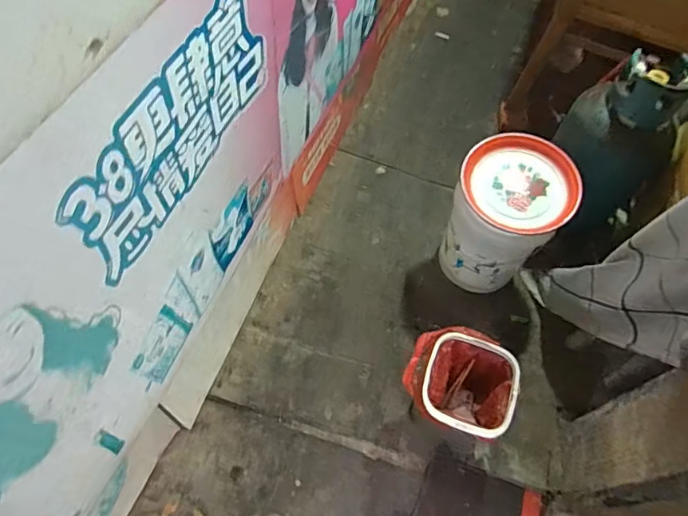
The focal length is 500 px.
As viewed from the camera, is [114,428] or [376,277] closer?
[114,428]

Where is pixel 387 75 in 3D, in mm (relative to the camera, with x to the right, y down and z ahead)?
(191, -803, 2186)

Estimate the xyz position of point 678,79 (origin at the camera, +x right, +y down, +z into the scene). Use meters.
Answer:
(0.927, -0.494, 1.374)

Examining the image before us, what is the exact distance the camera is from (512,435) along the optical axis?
1490 millimetres

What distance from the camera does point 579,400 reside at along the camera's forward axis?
1509 mm

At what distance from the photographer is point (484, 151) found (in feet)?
5.037

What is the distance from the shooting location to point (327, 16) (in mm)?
1374

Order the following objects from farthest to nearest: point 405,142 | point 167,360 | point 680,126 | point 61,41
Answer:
point 405,142
point 680,126
point 167,360
point 61,41

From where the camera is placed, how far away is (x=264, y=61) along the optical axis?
1.090 metres

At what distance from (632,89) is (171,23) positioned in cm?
126.4

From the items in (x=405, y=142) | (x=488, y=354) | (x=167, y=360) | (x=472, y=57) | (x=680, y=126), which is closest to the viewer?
(x=167, y=360)

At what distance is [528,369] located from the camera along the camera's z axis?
1.579m

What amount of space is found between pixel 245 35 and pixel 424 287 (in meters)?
1.035

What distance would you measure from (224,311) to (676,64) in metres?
1.446

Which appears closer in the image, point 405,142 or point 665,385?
point 665,385

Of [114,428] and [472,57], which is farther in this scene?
[472,57]

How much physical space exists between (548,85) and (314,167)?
3.693 ft

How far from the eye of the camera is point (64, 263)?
69.4 centimetres

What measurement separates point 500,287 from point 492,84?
107.6cm

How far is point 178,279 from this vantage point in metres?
1.057

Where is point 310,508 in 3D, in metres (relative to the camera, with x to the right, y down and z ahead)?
(-0.091, 0.672, 1.334)

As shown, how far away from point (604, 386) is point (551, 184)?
1.970 feet

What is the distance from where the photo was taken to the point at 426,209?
1.878m
